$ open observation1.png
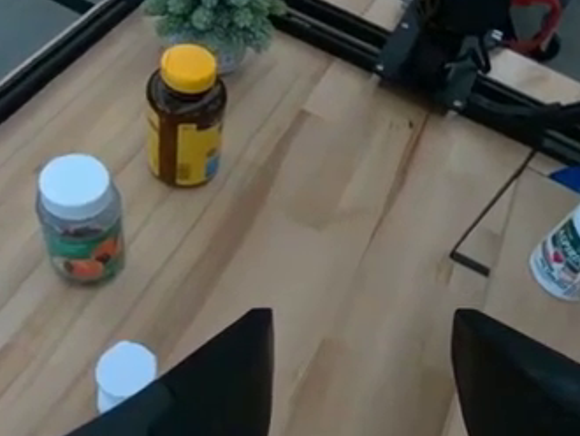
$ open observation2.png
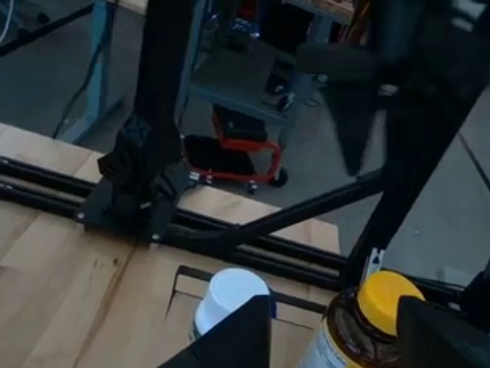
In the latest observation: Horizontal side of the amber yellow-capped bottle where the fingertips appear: left
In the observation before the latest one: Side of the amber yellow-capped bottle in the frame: left.
